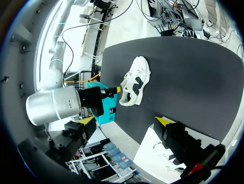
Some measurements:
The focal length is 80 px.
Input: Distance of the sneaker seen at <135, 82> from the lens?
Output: About 41.1 centimetres.
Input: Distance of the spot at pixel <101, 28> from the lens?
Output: About 273.5 centimetres.
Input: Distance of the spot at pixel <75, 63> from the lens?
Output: About 259.2 centimetres.
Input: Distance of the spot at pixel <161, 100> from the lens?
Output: About 36.9 centimetres.
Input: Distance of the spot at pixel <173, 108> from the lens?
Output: About 32.0 centimetres.
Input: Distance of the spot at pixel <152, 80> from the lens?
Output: About 40.3 centimetres.
